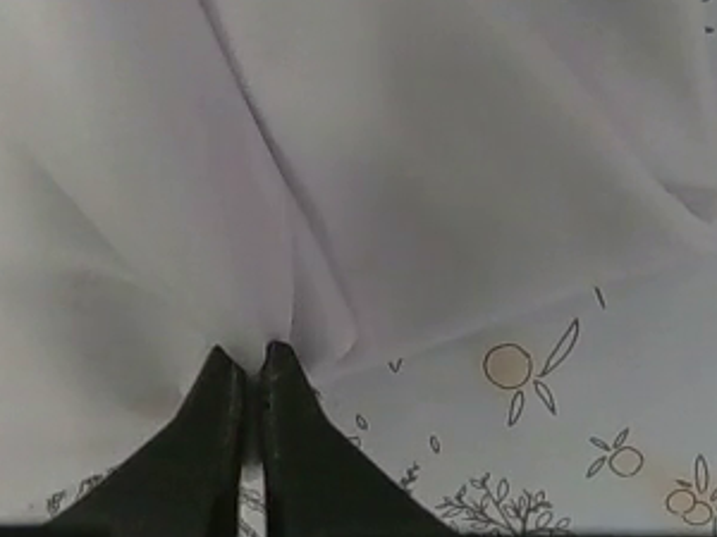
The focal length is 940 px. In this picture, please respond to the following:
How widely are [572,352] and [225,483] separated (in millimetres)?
81

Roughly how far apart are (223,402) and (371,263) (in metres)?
0.045

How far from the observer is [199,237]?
145mm

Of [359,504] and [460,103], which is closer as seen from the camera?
[359,504]

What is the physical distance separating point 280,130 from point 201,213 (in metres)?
0.018

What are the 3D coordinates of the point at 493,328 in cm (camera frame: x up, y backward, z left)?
(-1.0, -15.6, -2.2)

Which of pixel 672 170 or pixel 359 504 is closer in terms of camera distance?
pixel 359 504

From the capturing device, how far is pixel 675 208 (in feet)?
0.477

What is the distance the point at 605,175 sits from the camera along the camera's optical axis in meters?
0.143

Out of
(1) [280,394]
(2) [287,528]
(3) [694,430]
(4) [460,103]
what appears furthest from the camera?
(3) [694,430]

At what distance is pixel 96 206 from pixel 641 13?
0.283ft

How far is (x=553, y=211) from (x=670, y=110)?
2.2 centimetres

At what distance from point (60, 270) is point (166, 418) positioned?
1.30 inches

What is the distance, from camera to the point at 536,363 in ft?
0.522

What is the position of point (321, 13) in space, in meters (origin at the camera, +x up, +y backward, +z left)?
(0.037, -0.136, 0.006)

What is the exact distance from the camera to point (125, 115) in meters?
0.137

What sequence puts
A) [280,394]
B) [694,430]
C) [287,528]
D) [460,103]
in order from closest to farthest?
[287,528], [280,394], [460,103], [694,430]

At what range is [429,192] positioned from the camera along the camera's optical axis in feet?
0.482

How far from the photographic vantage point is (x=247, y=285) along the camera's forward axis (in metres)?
0.148

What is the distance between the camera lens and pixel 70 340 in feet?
0.529

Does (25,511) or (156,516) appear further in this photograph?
(25,511)

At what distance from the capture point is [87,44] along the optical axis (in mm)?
133

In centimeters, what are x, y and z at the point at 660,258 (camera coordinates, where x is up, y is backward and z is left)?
(0.2, -14.9, -4.6)
